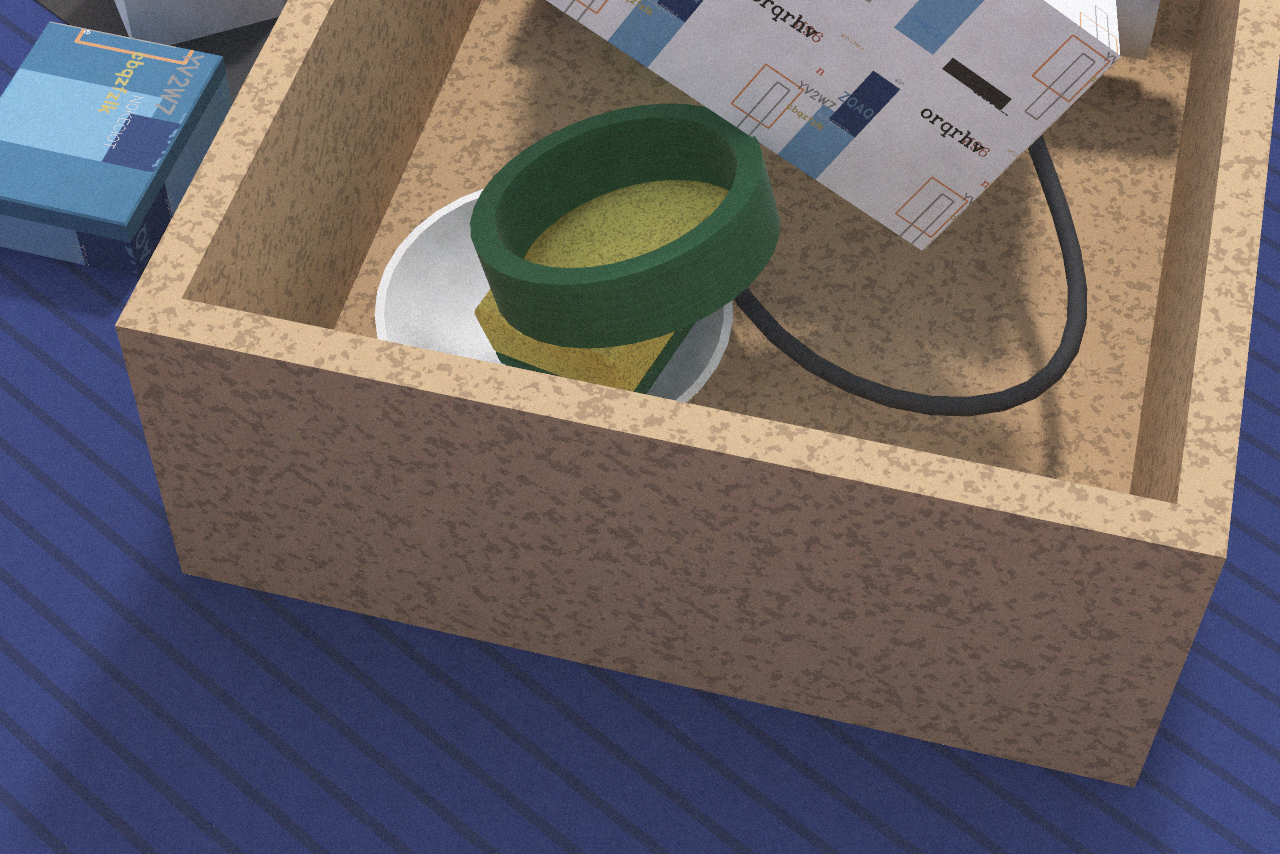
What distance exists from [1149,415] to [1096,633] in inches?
4.99

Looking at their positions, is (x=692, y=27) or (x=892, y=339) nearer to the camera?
(x=692, y=27)

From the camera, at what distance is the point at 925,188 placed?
0.662 meters

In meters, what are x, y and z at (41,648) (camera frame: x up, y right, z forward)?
(-0.068, -0.184, 0.668)

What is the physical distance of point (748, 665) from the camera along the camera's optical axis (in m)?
0.644

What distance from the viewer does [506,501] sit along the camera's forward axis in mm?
609

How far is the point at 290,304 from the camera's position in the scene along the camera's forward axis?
2.271ft

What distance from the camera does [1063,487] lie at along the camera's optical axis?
0.561 metres

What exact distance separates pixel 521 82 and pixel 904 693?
0.304m

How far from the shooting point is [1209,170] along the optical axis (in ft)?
2.171

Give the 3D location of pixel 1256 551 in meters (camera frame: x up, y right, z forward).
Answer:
(-0.040, 0.198, 0.697)

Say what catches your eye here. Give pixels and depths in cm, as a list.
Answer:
- box [103,144]: 76.3 cm

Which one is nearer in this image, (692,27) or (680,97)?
(692,27)

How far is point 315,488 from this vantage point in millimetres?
628

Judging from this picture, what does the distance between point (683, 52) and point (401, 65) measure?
15.3cm

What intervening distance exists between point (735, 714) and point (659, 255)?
14.2cm

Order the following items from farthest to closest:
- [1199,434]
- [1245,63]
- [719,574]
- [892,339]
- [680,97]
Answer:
[680,97] → [892,339] → [1245,63] → [719,574] → [1199,434]

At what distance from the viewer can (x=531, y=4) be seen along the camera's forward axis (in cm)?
84.7
